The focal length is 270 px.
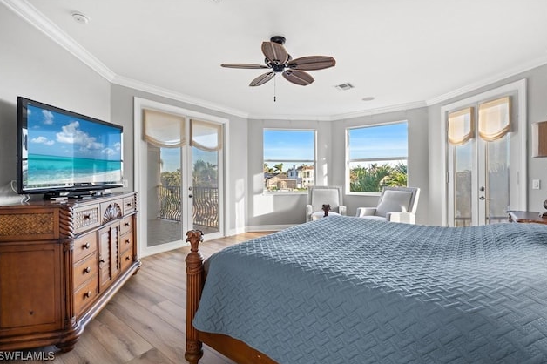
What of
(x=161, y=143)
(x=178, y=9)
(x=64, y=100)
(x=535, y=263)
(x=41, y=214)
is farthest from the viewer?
(x=161, y=143)

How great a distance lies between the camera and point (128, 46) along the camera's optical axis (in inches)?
109

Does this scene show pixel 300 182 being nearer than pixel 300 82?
No

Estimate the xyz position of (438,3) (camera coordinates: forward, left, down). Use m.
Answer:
(2.11, -1.29, -1.39)

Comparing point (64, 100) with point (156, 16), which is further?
point (64, 100)

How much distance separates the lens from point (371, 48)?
9.28 ft

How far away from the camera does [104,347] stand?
1924 mm

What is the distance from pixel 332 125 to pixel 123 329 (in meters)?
5.23

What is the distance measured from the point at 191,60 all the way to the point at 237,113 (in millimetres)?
2392

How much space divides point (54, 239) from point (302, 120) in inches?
195

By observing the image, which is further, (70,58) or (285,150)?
(285,150)

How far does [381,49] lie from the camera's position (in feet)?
9.35

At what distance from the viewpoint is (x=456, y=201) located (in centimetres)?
438

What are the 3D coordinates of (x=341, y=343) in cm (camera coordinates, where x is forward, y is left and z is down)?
(107, -27, 64)

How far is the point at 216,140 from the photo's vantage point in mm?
5103

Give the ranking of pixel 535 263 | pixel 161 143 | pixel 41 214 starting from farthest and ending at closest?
pixel 161 143, pixel 41 214, pixel 535 263

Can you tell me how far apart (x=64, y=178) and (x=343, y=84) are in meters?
3.55

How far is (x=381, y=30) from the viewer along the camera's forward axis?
8.16 ft

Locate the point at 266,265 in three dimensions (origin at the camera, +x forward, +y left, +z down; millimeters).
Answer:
(1425, 38, 438)

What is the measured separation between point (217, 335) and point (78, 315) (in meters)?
1.20

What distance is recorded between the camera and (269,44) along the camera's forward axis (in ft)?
7.05

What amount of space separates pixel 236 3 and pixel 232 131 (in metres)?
3.37

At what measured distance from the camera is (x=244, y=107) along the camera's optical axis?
5.23 metres
